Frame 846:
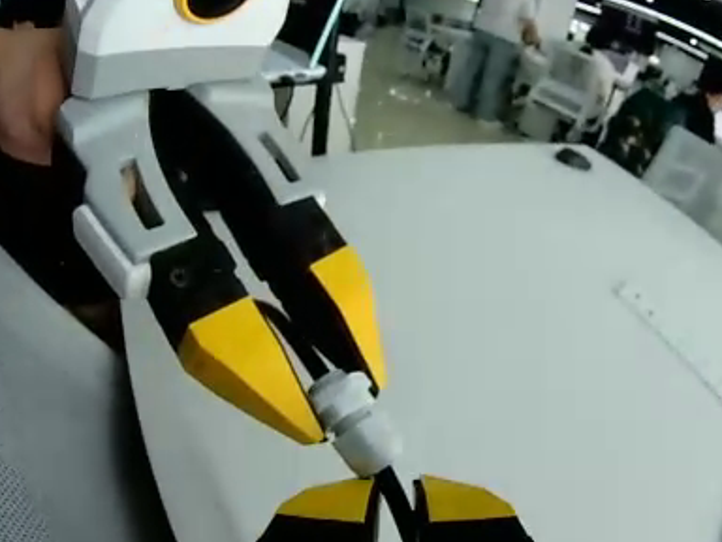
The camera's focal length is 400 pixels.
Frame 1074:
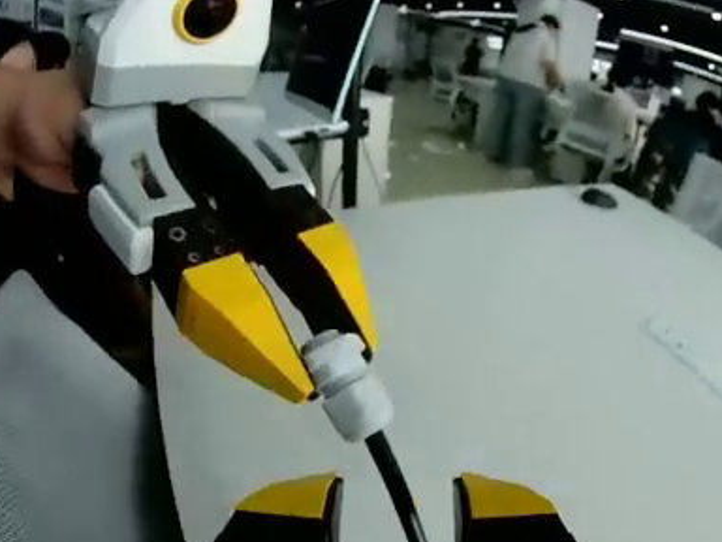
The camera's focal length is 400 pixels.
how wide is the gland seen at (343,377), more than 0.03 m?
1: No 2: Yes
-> 1: No
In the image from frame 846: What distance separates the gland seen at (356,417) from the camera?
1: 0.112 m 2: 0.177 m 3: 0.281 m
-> 1: 0.112 m
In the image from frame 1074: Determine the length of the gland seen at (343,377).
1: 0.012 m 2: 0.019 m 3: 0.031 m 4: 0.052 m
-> 3: 0.031 m
